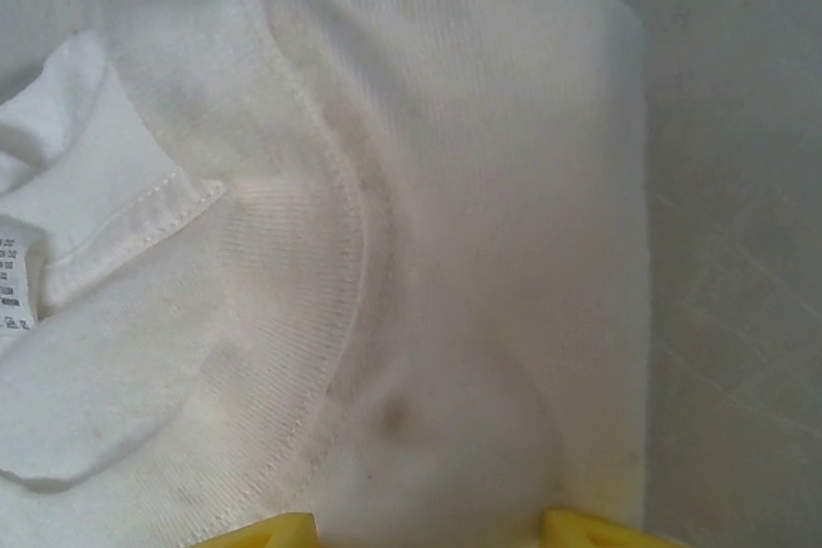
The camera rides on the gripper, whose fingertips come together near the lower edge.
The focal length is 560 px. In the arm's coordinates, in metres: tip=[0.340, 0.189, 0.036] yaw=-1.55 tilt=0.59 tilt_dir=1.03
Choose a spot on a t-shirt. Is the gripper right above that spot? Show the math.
T-shirt: at (439, 414)
Where the gripper would land: (443, 525)
Gap right in the image ≈ -0.002 m
Gap up in the image ≈ 0.019 m
Image right, in the arm's axes = (cos(yaw), sin(yaw)) = (cos(-1.55), sin(-1.55)) = (0.021, -1.000)
Image up, in the arm's axes = (-sin(yaw), cos(yaw)) = (1.000, 0.021)
Move = gap right × image right + gap up × image up = -0.002 × (0.021, -1.000) + 0.019 × (1.000, 0.021) = (0.019, 0.002) m
Goal = tip + move = (0.340, 0.189) + (0.019, 0.002) = (0.359, 0.191) m
Length of the move = √(0.019² + 0.002²) = 0.019 m
Lined up (within 0.02 m)? 0.019 < 0.02, so yes
